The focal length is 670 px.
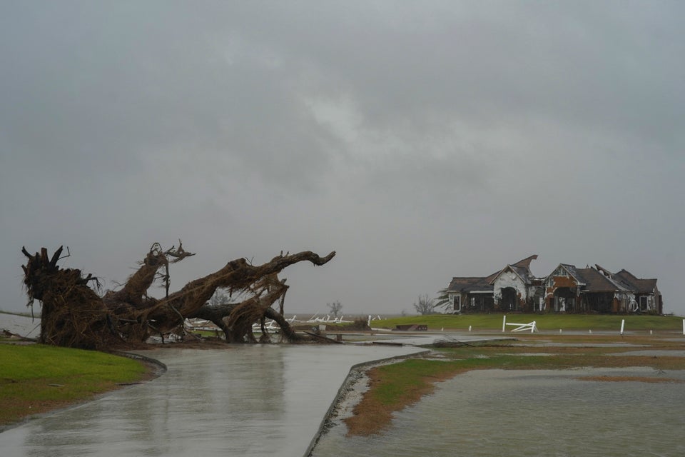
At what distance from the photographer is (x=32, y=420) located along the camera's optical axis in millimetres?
9297

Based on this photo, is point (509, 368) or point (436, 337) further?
point (436, 337)

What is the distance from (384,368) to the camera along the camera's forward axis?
58.1 feet

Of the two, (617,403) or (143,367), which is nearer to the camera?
(617,403)

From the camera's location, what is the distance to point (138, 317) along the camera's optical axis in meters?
24.9

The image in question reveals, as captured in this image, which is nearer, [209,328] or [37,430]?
[37,430]

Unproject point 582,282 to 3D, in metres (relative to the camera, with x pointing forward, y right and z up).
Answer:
(76.88, 27.38, -6.14)

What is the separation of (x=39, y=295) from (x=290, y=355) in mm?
8849

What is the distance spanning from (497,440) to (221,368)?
26.9ft

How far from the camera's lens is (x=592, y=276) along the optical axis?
7844 cm

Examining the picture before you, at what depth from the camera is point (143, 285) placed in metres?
27.1

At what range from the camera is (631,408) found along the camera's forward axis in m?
11.3

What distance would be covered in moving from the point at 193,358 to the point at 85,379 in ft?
15.8

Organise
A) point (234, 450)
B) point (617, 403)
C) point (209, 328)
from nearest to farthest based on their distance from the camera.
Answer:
point (234, 450), point (617, 403), point (209, 328)

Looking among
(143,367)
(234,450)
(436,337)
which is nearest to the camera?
(234,450)

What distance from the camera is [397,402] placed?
11617 mm

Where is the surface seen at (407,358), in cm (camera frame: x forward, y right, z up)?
(2178, 211, -418)

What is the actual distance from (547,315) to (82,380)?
65.0m

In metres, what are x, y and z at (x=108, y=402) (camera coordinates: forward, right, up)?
(10.00, -3.47, -2.58)

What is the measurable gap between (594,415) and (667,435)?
155 cm

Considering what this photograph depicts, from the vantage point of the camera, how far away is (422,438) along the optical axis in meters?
8.56

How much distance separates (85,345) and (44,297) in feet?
7.29

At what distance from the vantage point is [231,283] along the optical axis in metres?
26.1
